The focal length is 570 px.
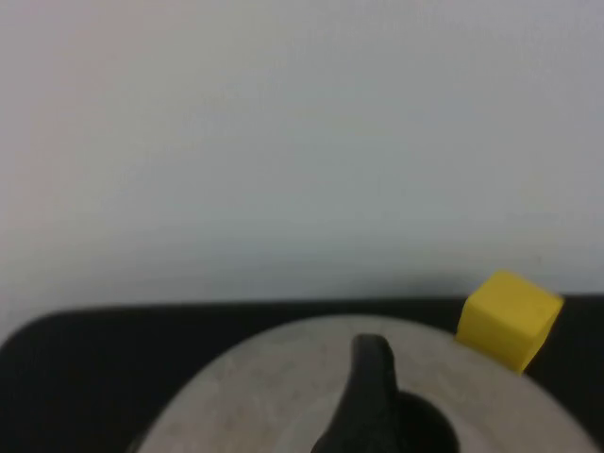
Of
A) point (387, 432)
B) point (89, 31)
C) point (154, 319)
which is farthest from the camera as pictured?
point (154, 319)

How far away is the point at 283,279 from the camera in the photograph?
1.154 feet

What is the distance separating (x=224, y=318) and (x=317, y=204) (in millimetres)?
92

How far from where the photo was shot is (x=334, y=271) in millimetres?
350

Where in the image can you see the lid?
(274,396)

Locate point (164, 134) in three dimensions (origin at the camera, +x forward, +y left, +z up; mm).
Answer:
(292, 68, 51)

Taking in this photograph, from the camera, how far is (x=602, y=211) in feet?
1.078

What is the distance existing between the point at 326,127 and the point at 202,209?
0.085m

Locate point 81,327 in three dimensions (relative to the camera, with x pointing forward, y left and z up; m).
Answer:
(0.342, 0.129, -0.056)

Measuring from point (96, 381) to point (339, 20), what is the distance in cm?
22.3

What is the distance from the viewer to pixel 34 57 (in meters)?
0.268

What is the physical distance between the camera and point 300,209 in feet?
1.055

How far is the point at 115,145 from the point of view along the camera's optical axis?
296 millimetres

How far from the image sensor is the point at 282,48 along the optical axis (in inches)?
10.47

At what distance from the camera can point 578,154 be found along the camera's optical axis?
1.000 feet

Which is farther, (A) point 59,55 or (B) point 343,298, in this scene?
(B) point 343,298

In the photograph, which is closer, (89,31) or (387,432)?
(387,432)
